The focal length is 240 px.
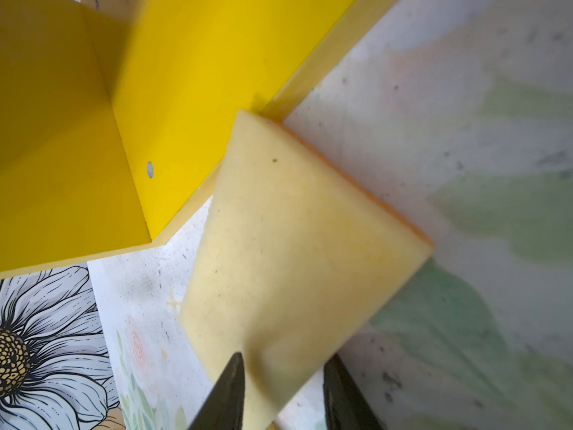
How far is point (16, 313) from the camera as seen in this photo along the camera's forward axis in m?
0.36

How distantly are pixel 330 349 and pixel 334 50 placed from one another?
83 millimetres

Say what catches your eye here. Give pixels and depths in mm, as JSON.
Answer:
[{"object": "pale yellow sponge", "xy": [300, 241], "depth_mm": 70}]

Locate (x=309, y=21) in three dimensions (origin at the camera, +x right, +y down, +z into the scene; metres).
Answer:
(0.007, -0.051, 0.071)

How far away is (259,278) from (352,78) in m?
0.07

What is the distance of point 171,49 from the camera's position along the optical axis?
0.394 ft

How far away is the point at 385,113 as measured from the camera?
7.2 centimetres

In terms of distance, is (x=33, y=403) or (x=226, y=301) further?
(x=33, y=403)

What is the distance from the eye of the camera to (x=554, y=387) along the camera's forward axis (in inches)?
2.12

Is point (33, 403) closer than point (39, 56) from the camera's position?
No

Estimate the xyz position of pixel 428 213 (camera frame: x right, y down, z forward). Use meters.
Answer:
(0.039, 0.000, 0.067)

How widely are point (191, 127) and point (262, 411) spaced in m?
0.12

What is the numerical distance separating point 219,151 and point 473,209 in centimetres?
9.1

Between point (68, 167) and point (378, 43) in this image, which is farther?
point (68, 167)

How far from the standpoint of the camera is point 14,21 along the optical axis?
0.524 ft

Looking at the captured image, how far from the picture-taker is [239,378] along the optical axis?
0.08m

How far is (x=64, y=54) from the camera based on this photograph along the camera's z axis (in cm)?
17.5

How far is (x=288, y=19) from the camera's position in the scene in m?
0.08
